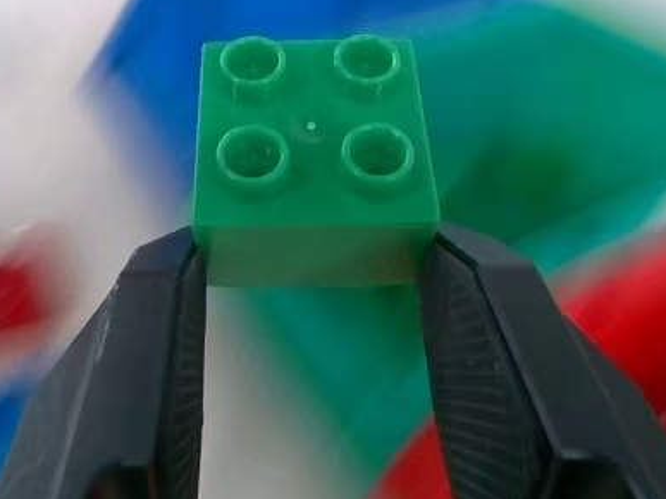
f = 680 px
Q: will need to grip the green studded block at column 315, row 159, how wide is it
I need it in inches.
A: My estimate is 1.3 inches.
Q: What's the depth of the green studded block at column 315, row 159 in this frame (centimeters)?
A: The camera is 9.3 centimeters from the green studded block at column 315, row 159.
